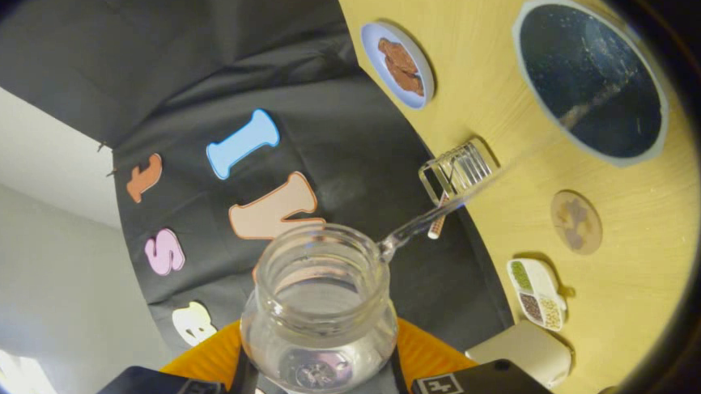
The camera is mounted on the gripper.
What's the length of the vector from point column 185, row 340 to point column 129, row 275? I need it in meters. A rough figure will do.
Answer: Straight line: 1.65 meters.
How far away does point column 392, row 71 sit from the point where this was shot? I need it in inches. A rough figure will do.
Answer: Depth: 19 inches.
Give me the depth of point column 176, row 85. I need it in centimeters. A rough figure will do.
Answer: Roughly 100 centimeters from the viewpoint.
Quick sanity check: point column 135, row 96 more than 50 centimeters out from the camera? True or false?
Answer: True.
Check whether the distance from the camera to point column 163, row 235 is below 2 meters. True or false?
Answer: True.
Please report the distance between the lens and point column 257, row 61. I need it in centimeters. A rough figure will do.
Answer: Roughly 99 centimeters from the viewpoint.
